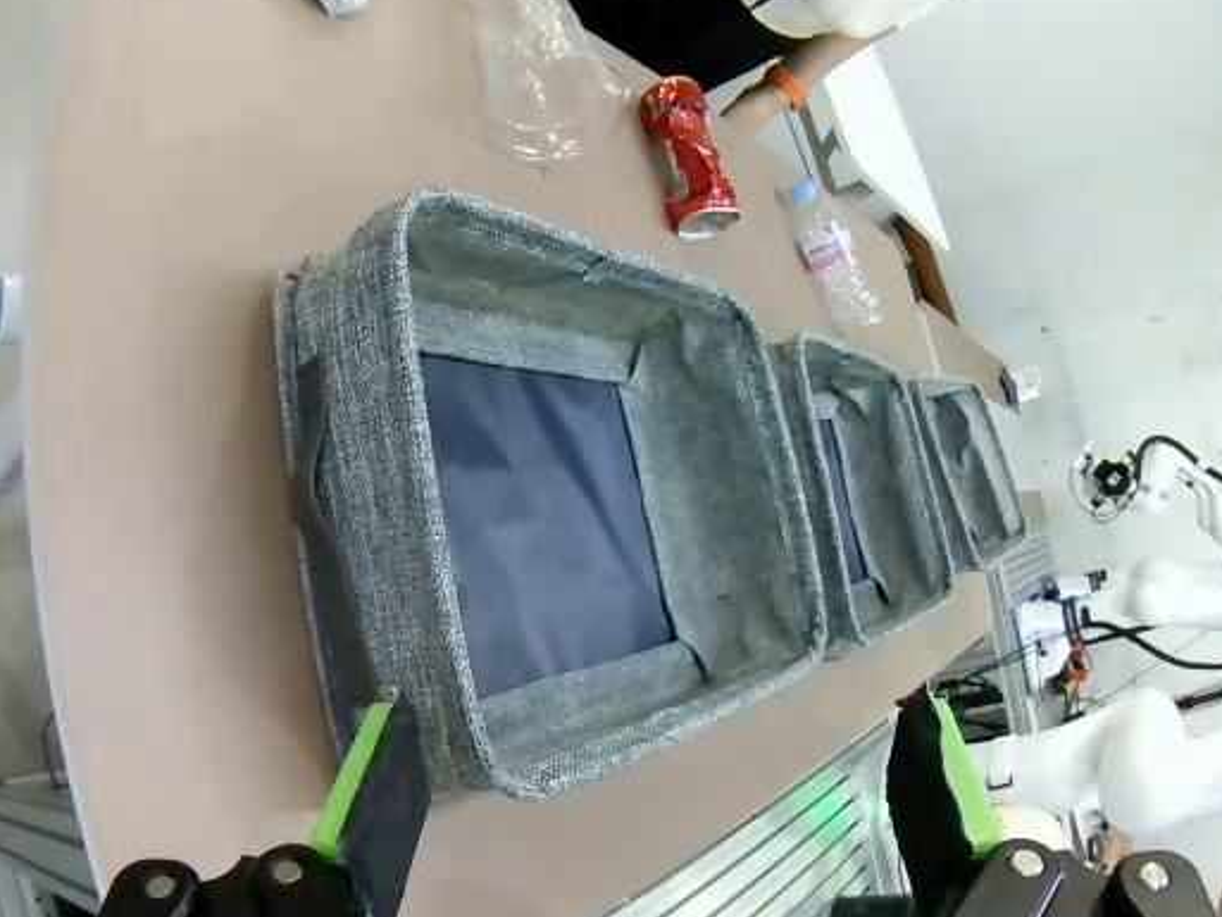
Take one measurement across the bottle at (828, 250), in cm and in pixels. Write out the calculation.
Real size: about 16.8 cm
Edge pixels: (801, 181), (859, 327)
Size in pixels = sqrt((859 - 801)^2 + (327 - 181)^2) = 157 px
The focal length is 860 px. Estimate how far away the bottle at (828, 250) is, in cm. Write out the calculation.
Depth = focal length * real size / size in pixels = 860 * 16.8 / 157 = 92.0 cm
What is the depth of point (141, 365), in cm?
28.5
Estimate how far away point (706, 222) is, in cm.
65.5
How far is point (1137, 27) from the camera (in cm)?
274.7
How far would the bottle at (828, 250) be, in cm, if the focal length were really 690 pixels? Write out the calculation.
Depth = focal length * real size / size in pixels = 690 * 16.8 / 157 = 73.8 cm
